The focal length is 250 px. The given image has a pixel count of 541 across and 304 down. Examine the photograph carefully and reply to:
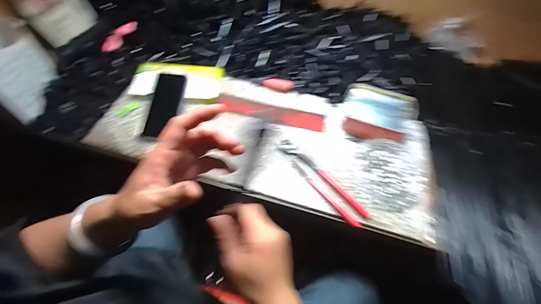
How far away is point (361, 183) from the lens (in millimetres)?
462

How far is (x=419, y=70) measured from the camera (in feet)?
2.044

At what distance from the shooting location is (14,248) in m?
0.287

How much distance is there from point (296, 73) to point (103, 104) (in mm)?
439

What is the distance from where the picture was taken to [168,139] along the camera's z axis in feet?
0.762

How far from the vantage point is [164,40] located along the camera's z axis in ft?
2.052

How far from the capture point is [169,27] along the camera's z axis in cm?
63.5

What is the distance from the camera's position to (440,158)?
48.8 centimetres

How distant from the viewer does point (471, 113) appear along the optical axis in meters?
0.547

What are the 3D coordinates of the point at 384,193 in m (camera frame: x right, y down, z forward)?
(0.199, 0.073, 0.446)

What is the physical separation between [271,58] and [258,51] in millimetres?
34

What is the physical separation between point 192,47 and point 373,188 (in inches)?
19.74

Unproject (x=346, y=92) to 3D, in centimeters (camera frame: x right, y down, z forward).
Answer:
(16.4, -12.9, 55.2)

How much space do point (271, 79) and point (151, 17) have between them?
1.194ft

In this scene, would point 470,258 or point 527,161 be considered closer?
point 470,258

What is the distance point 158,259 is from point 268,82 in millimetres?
432

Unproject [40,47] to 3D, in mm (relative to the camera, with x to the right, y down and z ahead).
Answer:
(-464, -210, 514)

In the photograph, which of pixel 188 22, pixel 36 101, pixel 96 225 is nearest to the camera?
pixel 96 225

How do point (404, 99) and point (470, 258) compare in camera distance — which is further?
point (404, 99)

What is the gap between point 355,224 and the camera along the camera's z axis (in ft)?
1.376

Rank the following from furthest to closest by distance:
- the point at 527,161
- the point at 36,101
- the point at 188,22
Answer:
the point at 188,22
the point at 36,101
the point at 527,161

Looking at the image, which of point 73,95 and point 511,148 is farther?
point 73,95

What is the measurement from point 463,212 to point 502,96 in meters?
0.290
